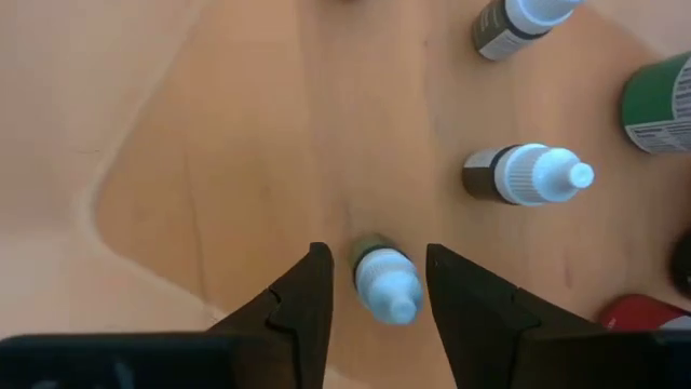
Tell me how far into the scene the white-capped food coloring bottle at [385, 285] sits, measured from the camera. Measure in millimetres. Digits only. 91
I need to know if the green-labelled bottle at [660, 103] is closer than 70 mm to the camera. no
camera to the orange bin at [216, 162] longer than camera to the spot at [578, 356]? yes
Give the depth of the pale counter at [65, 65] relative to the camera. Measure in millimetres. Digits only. 116
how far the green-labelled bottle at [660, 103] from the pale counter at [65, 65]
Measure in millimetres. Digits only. 204
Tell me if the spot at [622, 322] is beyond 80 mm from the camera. yes
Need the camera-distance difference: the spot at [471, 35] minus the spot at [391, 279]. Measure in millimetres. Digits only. 33
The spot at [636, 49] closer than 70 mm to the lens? no
